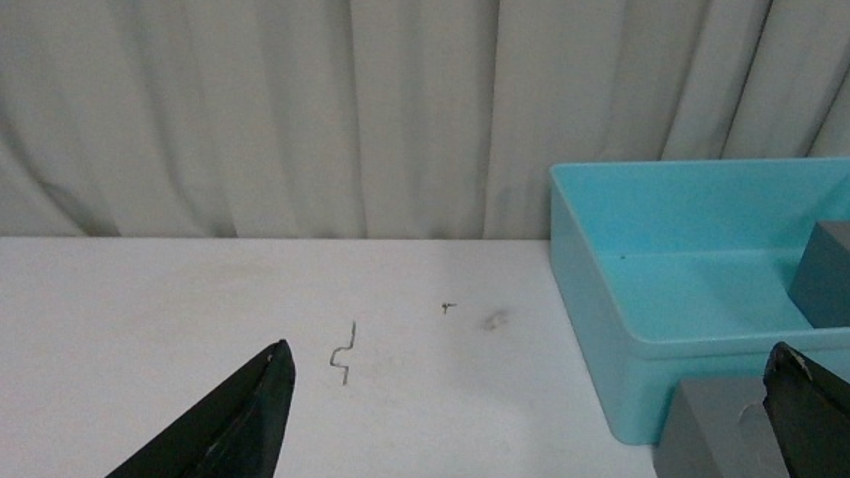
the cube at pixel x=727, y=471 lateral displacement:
Right: 12 cm.
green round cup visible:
0.
